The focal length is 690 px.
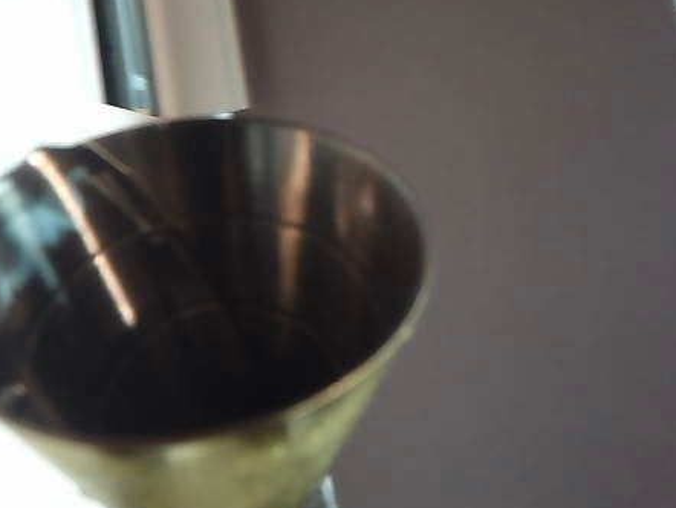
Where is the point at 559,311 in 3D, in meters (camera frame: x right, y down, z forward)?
(0.136, 0.035, 0.440)

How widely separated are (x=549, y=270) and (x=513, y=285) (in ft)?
0.08

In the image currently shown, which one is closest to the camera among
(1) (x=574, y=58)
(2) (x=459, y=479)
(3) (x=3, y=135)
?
(3) (x=3, y=135)

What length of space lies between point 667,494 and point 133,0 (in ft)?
1.51

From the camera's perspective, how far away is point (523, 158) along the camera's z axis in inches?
17.50

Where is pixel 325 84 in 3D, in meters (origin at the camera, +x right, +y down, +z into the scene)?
(-0.009, -0.122, 0.495)

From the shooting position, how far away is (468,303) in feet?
1.51

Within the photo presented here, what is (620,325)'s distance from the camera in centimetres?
42.8

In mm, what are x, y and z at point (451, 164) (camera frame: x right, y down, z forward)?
(75, -59, 462)

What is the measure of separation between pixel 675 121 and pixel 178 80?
33.1 cm

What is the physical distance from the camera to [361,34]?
19.00 inches

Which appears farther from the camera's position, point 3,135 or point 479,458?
point 479,458

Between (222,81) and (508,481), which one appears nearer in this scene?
(508,481)

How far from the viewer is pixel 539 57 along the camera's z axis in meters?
0.44

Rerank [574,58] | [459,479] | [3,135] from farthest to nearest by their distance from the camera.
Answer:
1. [459,479]
2. [574,58]
3. [3,135]

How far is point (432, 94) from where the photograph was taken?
0.47 m

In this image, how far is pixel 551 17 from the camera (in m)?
0.43

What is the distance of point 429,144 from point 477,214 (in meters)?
0.06

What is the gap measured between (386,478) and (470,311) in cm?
13.0

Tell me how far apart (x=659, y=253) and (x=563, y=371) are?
90mm

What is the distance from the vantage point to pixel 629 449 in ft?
1.41

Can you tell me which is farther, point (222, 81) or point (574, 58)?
point (222, 81)

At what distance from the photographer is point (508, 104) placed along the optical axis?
1.464 feet
